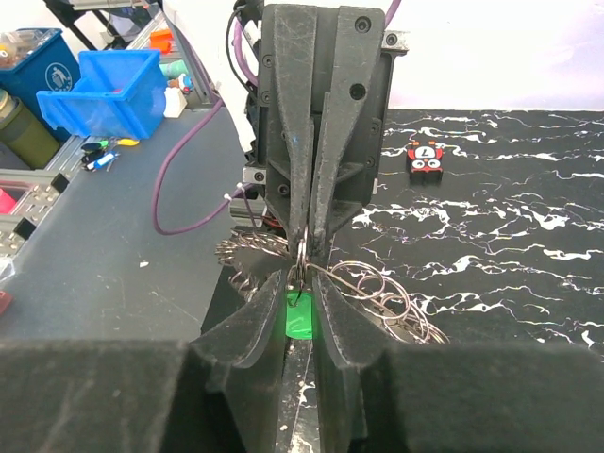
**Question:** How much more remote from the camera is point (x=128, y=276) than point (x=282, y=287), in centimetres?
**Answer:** My estimate is 43.7 cm.

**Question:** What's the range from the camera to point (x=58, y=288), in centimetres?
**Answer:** Point (x=58, y=288) sits about 56.9 cm away.

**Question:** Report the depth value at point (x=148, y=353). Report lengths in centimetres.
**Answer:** It's roughly 3.3 cm from the lens.

